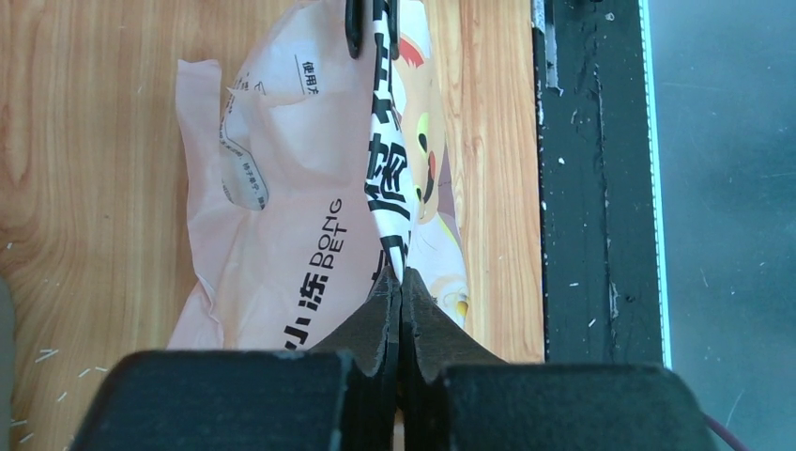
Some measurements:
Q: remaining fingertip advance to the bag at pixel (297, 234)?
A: 2.5 cm
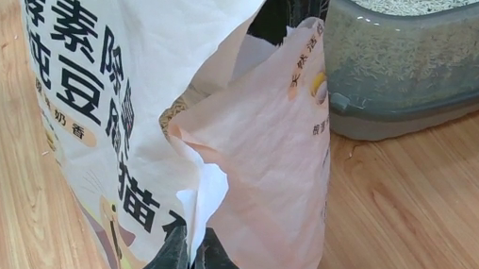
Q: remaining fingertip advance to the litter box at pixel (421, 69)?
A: 15.2 cm
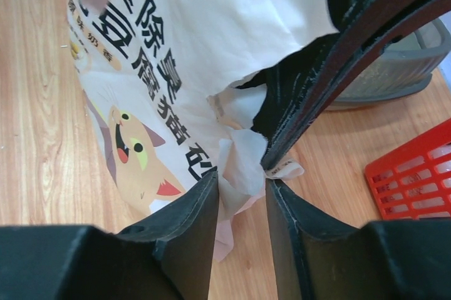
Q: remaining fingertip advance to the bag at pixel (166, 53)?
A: 3.4 cm
